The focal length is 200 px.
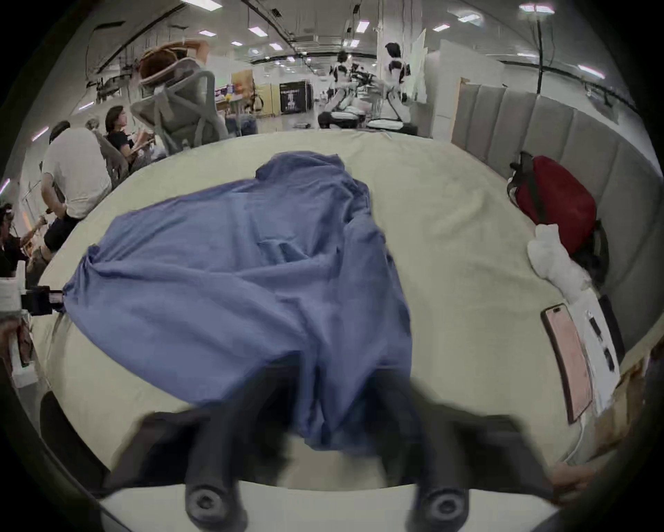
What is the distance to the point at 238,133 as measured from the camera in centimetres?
109.6

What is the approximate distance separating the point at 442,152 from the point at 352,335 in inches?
29.49

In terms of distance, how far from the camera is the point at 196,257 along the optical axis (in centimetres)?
20.9

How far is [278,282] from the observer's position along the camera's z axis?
0.179 m

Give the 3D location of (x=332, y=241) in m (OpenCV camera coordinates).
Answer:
(0.000, -0.028, 0.220)

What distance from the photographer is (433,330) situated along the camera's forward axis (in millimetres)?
156

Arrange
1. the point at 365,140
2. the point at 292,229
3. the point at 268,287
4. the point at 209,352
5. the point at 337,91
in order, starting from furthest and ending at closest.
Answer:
the point at 337,91 > the point at 365,140 > the point at 292,229 > the point at 268,287 > the point at 209,352

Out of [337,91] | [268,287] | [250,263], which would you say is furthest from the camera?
[337,91]

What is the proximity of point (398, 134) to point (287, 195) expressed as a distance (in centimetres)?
76.7

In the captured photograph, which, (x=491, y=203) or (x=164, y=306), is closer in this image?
(x=164, y=306)

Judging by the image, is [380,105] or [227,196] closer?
[227,196]

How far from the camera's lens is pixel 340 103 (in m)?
2.679

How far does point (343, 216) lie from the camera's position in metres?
0.246

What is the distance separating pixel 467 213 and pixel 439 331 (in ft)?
0.797

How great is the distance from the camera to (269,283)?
0.180 metres

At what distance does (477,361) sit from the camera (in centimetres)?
13.1

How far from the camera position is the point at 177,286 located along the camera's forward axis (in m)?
0.170

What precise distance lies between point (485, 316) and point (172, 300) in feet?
1.062

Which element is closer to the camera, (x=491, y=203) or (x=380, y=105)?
(x=491, y=203)

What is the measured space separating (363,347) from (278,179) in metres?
0.305

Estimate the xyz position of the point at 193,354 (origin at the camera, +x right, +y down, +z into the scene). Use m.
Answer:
(-0.119, 0.076, 0.131)

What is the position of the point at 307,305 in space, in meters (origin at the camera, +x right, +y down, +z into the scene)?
(-0.020, 0.033, 0.160)

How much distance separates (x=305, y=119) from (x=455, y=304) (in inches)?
205.78
